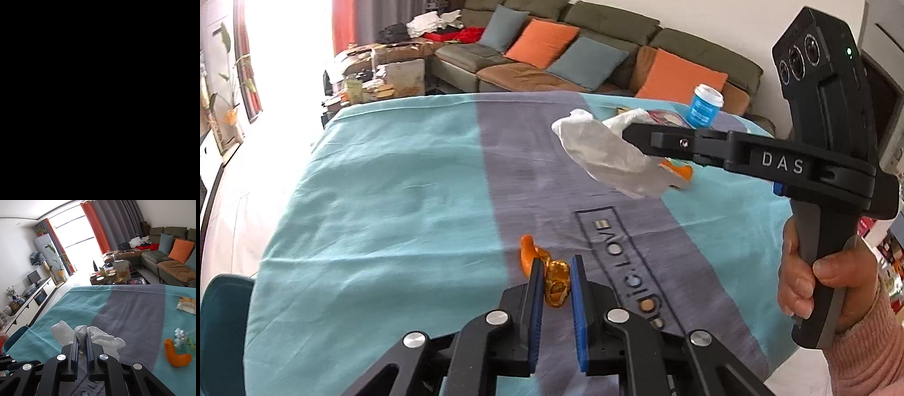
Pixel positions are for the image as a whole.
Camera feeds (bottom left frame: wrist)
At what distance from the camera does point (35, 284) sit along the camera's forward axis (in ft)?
7.86

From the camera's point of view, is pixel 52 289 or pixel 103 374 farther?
pixel 52 289

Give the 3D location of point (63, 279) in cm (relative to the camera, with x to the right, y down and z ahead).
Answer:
(-101.3, -59.5, 320.2)

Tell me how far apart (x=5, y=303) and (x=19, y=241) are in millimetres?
1867

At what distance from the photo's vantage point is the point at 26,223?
2207 millimetres

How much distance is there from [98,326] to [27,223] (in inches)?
146.33

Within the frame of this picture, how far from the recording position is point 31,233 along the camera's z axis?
8.866 feet

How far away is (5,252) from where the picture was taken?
1.68 metres

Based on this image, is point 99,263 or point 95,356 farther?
point 99,263

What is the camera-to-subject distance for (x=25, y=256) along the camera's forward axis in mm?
2347

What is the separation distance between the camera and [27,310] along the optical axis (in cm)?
168.3

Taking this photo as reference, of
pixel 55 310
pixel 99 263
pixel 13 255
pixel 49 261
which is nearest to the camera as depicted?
pixel 55 310

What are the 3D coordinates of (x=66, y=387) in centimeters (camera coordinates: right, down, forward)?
(-4.6, 14.5, 13.0)

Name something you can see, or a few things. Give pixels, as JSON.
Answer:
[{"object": "orange peel", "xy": [176, 355]}, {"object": "yellow snack packet", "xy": [188, 305]}, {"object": "crumpled white tissue", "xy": [98, 341]}]

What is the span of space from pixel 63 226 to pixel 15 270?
225.8cm

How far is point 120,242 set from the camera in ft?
10.30

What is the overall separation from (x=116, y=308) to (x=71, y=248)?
3.80m

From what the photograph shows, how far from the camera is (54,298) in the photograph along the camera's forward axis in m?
2.43
